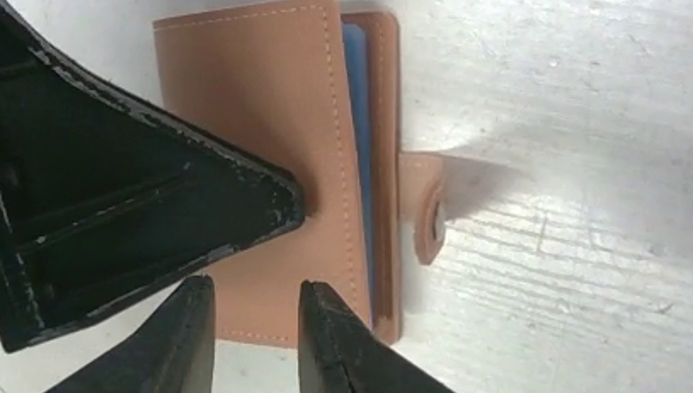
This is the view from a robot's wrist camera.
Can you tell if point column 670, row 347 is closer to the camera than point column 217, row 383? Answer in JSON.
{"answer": true}
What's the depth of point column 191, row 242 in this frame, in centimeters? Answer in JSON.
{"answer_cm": 19.2}
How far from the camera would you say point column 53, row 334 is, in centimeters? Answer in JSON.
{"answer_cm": 16.7}
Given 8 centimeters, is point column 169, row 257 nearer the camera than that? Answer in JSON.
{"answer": false}
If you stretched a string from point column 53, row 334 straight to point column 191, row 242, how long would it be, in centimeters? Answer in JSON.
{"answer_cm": 4.3}
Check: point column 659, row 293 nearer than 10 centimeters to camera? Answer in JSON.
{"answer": false}
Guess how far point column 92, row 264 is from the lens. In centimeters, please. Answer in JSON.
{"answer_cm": 17.8}
